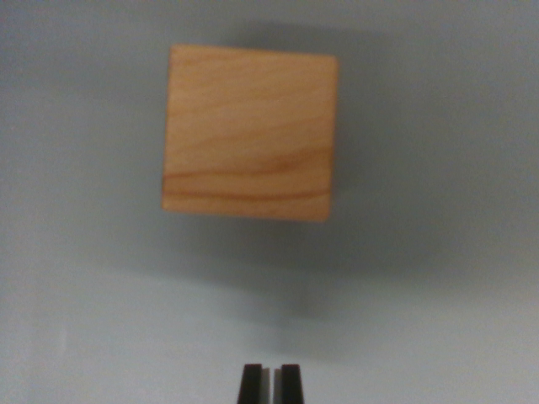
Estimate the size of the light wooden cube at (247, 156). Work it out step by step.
True size ≈ 4.3 cm
Endpoints: (244, 216), (255, 49)
Size in pixels = √((255 - 244)² + (216 - 49)²) = 167 px
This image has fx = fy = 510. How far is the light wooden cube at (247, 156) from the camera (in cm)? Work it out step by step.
Distance from the camera = focal length × true size / size in pixels = 510 × 4.3 / 167 = 13.1 cm
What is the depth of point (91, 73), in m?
0.175
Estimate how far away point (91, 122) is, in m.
0.176
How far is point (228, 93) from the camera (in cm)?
13.4
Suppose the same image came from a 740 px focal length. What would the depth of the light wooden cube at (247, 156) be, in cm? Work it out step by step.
Distance from the camera = focal length × true size / size in pixels = 740 × 4.3 / 167 = 19.1 cm
